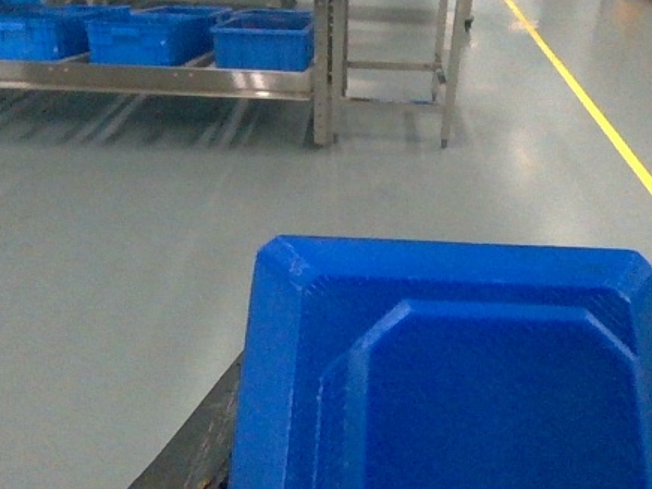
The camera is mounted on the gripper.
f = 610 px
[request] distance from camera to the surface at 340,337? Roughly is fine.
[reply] 6 centimetres
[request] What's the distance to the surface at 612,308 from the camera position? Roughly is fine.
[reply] 6 centimetres
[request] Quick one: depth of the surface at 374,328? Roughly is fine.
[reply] 6 centimetres
